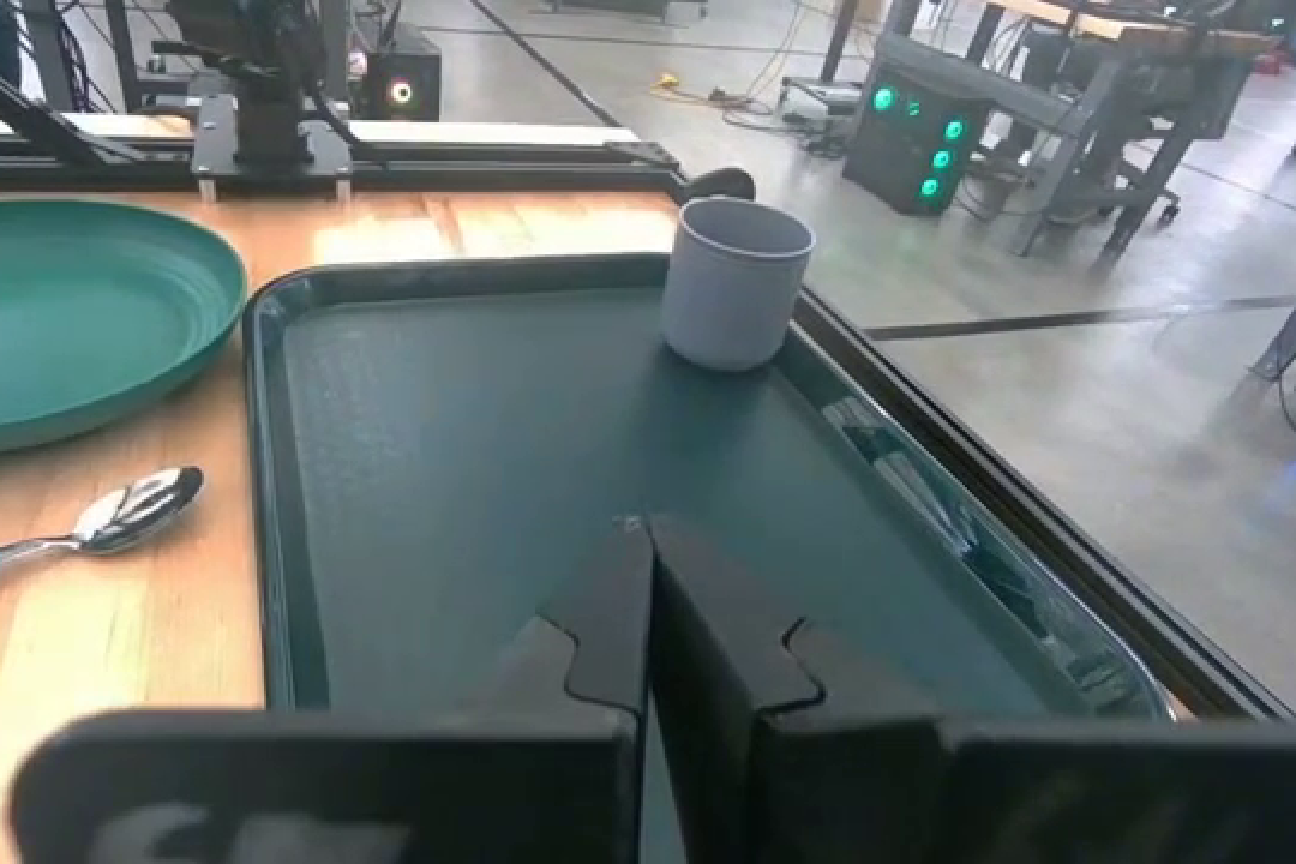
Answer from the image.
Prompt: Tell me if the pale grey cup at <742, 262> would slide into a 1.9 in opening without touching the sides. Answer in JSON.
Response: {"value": false}

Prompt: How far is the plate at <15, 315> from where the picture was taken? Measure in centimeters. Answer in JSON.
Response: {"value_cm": 46.3}

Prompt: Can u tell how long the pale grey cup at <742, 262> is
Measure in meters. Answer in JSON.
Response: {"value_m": 0.115}

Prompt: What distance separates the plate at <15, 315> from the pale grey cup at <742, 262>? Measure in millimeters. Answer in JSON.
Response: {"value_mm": 444}

